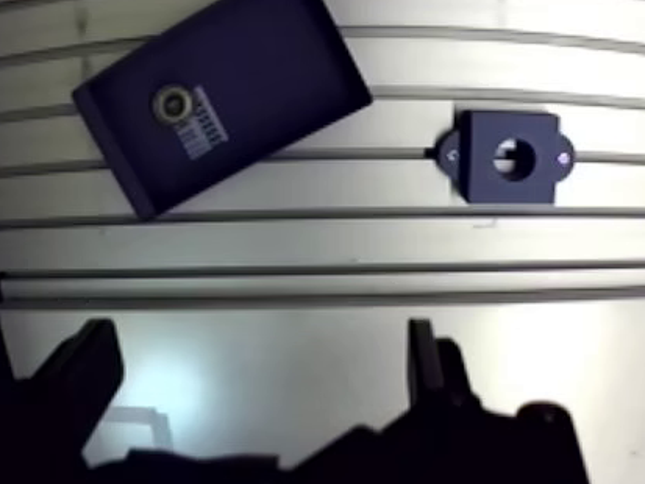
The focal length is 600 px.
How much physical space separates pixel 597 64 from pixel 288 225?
29.8 cm

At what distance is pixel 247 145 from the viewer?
476mm

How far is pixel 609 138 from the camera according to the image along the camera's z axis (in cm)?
47.2

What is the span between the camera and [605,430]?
1.815 ft

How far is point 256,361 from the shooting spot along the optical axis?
52.8cm

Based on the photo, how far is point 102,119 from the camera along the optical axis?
1.471 feet

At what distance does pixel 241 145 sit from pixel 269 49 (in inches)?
3.18

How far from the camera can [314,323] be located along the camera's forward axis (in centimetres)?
51.6

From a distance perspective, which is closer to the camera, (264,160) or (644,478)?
(264,160)

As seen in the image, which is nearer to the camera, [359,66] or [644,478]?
[359,66]

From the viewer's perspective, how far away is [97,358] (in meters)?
0.155

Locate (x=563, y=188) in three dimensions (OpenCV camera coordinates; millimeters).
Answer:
(207, -48, 488)

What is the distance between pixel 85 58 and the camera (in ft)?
1.511

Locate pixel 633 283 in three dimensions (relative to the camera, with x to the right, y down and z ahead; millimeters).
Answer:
(295, 38, 514)

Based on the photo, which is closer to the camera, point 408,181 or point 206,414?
point 408,181

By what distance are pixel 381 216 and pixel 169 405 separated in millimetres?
267

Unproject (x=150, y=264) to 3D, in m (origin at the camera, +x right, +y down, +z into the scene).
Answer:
(-0.152, 0.019, 0.515)

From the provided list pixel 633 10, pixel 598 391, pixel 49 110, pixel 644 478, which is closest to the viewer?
pixel 633 10

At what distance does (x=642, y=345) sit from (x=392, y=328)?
9.99 inches

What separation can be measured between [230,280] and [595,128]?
344 mm

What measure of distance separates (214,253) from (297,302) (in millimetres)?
83

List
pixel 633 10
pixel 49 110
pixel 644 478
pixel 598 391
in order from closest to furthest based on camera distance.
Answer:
pixel 633 10
pixel 49 110
pixel 598 391
pixel 644 478

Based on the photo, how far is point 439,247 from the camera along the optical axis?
0.507 metres
